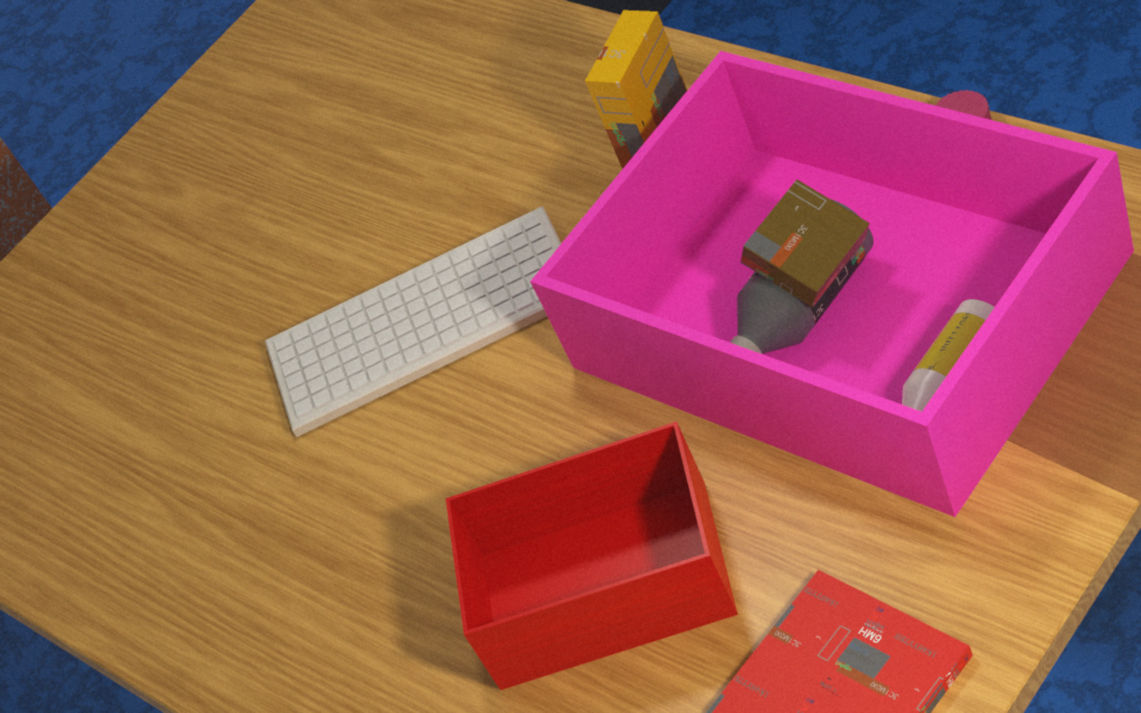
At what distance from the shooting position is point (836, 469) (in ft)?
5.500

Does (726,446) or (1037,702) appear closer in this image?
(726,446)

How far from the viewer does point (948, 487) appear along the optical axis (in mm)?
1588

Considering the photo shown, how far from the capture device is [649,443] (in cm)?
166.5

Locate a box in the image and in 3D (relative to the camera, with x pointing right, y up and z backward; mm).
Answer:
(804,242), at (198, 96, -1722)

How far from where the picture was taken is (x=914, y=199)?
1842mm

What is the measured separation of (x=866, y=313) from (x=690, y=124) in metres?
0.243

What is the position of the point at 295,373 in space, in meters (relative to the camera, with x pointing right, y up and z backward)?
(-0.261, -0.016, -1.934)

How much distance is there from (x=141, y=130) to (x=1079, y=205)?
44.20 inches

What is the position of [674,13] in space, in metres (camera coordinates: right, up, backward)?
(0.171, 0.565, -3.361)

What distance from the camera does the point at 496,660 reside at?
5.302 feet

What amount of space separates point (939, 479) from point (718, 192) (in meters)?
0.450

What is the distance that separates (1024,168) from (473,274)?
532 millimetres

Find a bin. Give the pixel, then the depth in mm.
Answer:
(586,549), 1706 mm

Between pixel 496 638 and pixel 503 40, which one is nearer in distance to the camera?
pixel 496 638

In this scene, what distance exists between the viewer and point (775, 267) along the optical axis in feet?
5.618

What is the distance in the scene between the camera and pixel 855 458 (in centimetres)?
164.1

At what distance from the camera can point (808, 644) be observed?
5.133ft

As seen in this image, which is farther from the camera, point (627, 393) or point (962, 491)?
point (627, 393)
